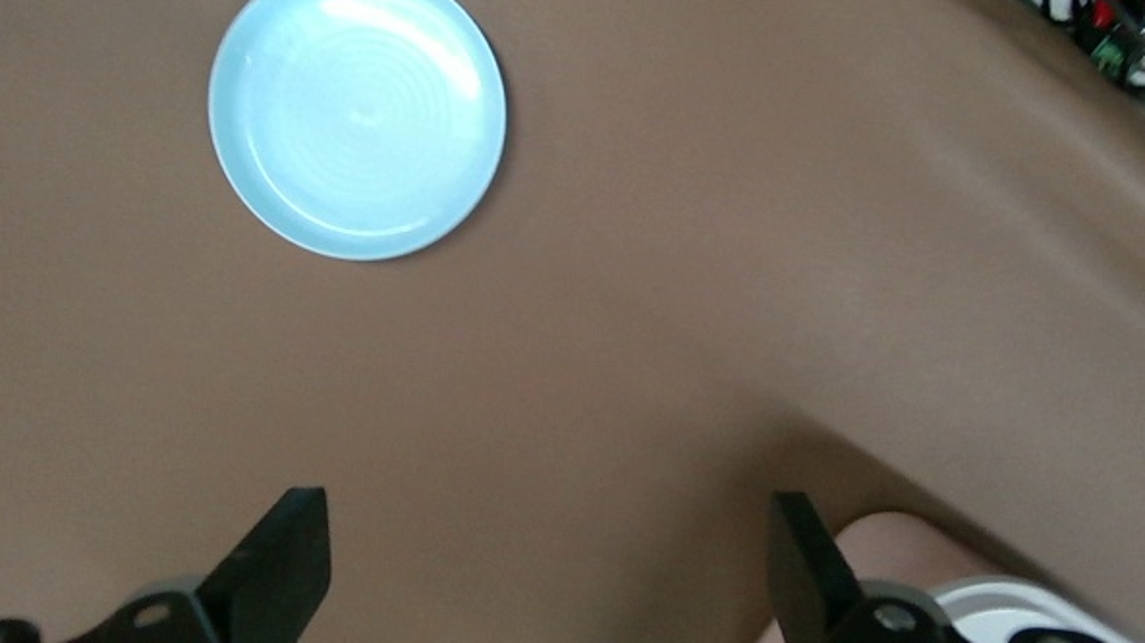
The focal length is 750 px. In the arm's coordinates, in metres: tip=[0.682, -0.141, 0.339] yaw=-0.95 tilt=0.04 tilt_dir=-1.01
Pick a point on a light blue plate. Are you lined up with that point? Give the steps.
Light blue plate: pixel (360, 111)
Going straight down, the gripper lands at: (558, 296)
Gap right in the image: about -0.125 m
Gap up in the image: about 0.125 m
Image right, in the arm's axes = (cos(yaw), sin(yaw)) = (cos(-0.95), sin(-0.95)) = (0.582, -0.813)
Image up, in the arm's axes = (-sin(yaw), cos(yaw)) = (0.813, 0.582)
Move = gap right * image right + gap up * image up = -0.125 * (0.582, -0.813) + 0.125 * (0.813, 0.582) = (0.029, 0.174) m
Goal = tip + move = (0.682, -0.141) + (0.029, 0.174) = (0.711, 0.033) m
Length of the move = sqrt(0.029^2 + 0.174^2) = 0.176 m
Lined up (within 0.02 m)? 0.176 >= 0.02, so no
